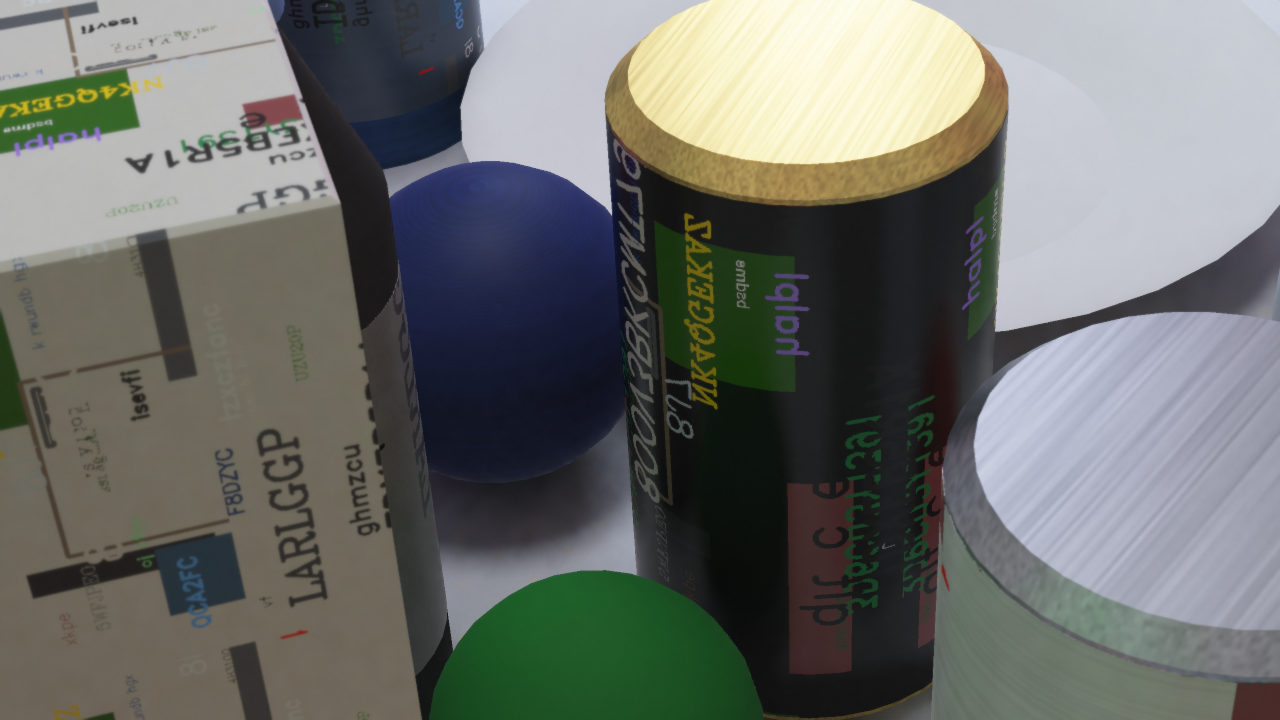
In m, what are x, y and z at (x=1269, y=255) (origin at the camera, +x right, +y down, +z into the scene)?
(0.149, -0.025, 0.518)

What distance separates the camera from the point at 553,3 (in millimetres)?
595

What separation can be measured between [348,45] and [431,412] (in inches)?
5.88

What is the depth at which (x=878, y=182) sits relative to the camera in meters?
0.334

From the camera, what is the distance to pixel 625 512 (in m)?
0.456

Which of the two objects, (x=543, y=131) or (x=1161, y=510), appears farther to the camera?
(x=543, y=131)

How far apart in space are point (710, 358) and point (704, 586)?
52 millimetres

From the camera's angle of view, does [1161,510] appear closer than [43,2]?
No

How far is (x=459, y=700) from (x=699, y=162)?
9.4 centimetres

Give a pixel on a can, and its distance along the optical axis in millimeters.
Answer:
[804, 323], 347 millimeters

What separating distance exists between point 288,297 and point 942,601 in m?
0.117

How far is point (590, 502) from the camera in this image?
0.460m

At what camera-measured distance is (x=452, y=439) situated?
1.420 ft

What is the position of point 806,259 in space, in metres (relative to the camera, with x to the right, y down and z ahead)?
(0.026, -0.016, 0.339)

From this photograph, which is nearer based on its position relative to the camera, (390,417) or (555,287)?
(390,417)

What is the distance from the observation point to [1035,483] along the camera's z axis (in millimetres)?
290

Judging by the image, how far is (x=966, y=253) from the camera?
1.153ft

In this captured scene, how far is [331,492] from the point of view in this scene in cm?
24.6
